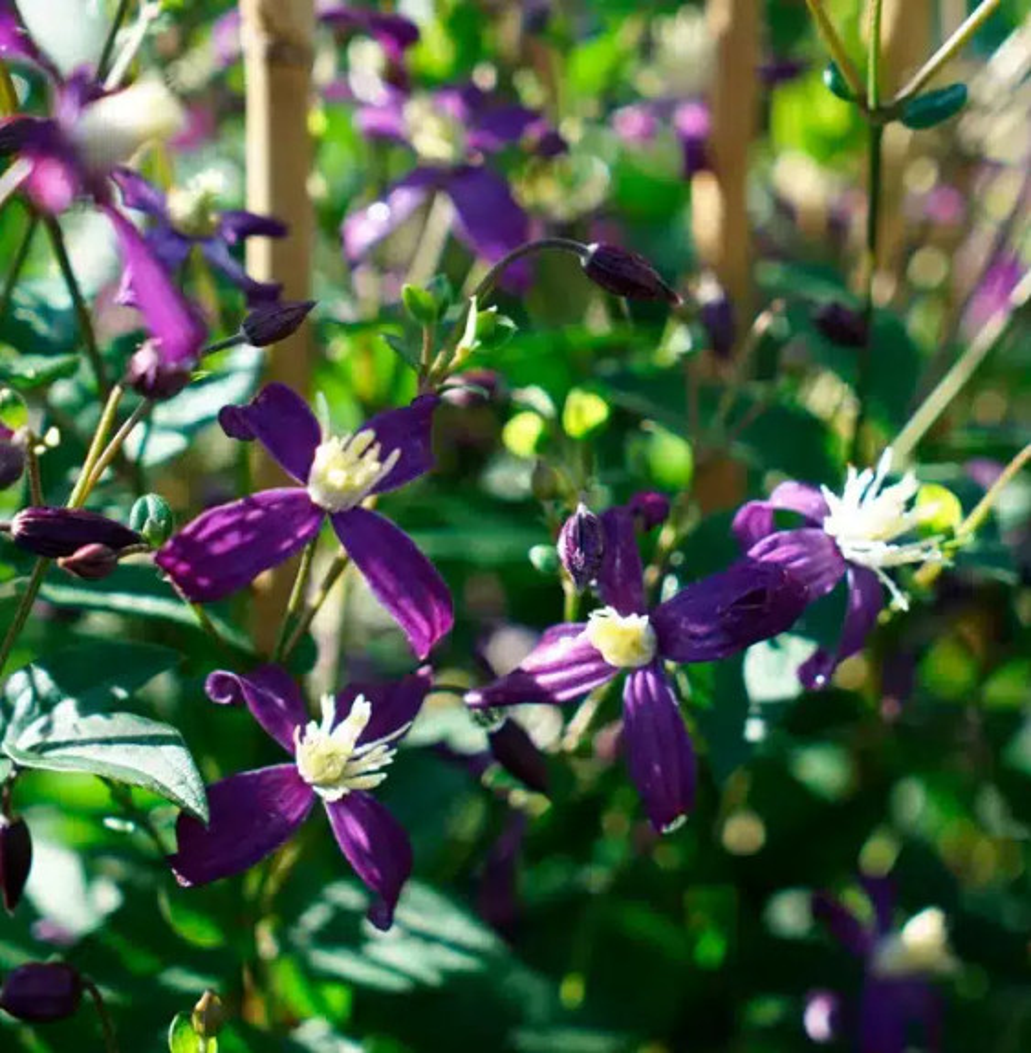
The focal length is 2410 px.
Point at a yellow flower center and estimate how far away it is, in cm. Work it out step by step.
Location: (347, 471)
Edges: (312, 499), (379, 447)
Size in the image = √((379 - 312)² + (499 - 447)²) = 85 px
Physical size ≈ 1.1 cm
Distance from the camera = focal length · physical size / size in the image = 2410 · 1.1 / 85 = 31.2 cm
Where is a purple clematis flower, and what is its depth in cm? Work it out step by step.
Location: (645, 654)
Edges: (473, 705), (759, 563)
Size in the image = √((759 - 473)² + (705 - 563)²) = 319 px
Physical size ≈ 4.0 cm
Distance from the camera = focal length · physical size / size in the image = 2410 · 4.0 / 319 = 30.2 cm
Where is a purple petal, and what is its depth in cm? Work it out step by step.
Location: (238, 542)
Edges: (169, 575), (314, 506)
Size in the image = √((314 - 169)² + (575 - 506)²) = 161 px
Physical size ≈ 1.9 cm
Distance from the camera = focal length · physical size / size in the image = 2410 · 1.9 / 161 = 28.4 cm
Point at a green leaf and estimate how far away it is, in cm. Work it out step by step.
Location: (114, 753)
Edges: (22, 731), (200, 777)
Size in the image = √((200 - 22)² + (777 - 731)²) = 184 px
Physical size ≈ 2.1 cm
Distance from the camera = focal length · physical size / size in the image = 2410 · 2.1 / 184 = 27.5 cm
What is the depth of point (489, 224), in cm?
38.7
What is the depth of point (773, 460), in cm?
37.3
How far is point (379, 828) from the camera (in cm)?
29.4
